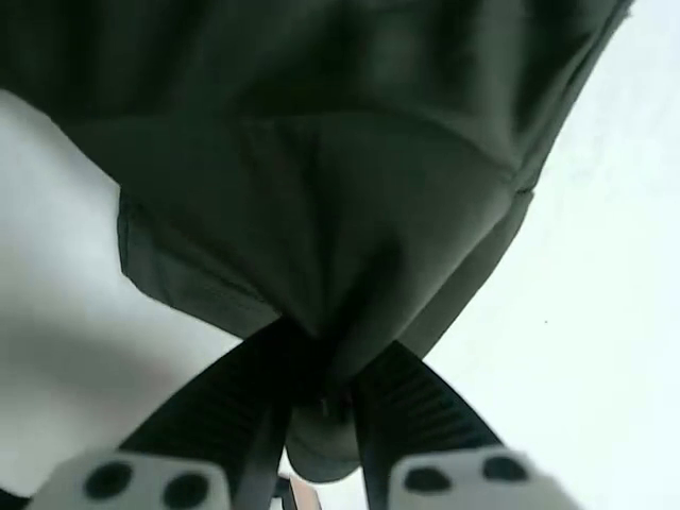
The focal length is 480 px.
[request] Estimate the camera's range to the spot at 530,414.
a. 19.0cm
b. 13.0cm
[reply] a
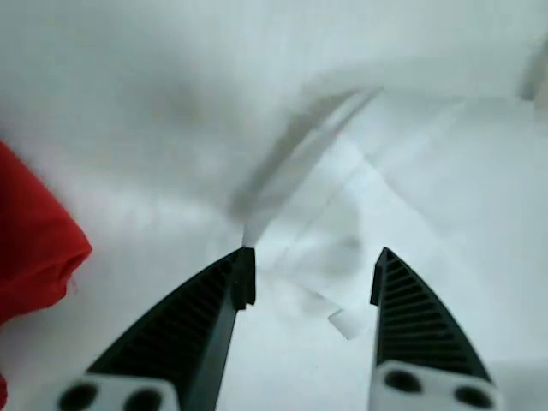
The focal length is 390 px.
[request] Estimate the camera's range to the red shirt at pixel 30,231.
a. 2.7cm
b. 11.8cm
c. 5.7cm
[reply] b
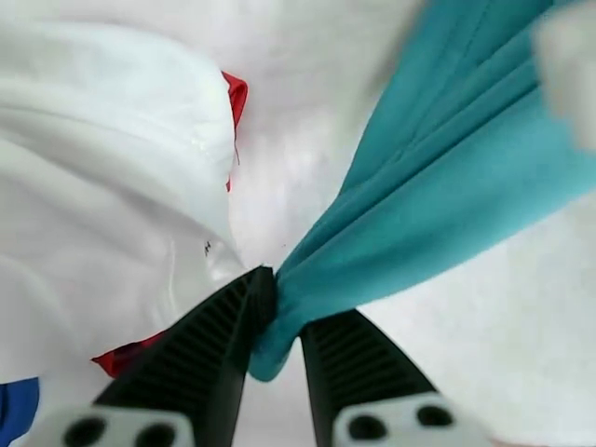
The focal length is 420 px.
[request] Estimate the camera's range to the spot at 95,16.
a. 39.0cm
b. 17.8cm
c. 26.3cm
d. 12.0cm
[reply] b
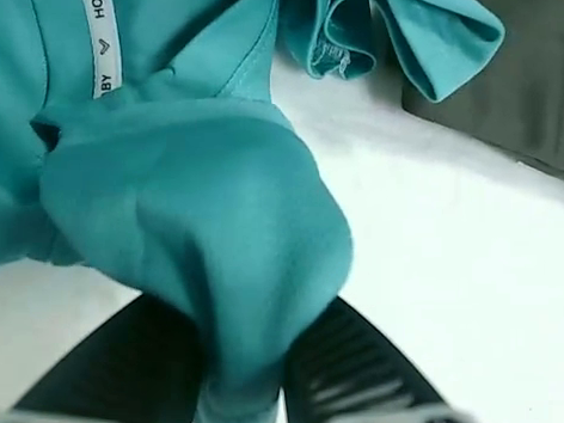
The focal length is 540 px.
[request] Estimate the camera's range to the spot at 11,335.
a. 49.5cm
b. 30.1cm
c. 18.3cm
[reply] c
